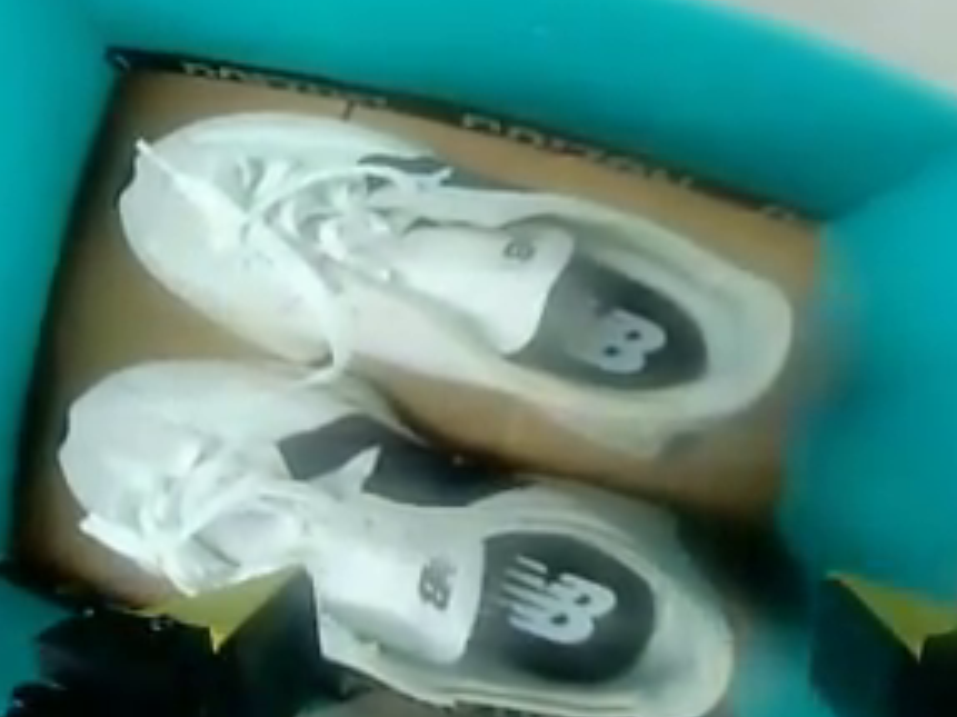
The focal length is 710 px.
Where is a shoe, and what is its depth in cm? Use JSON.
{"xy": [315, 235], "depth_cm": 23.5}
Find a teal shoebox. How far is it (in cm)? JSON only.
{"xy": [558, 45], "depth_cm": 24.0}
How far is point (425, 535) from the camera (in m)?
0.224
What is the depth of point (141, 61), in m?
0.304
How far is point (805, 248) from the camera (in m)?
0.355
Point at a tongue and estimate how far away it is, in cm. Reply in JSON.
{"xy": [478, 271], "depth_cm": 23.5}
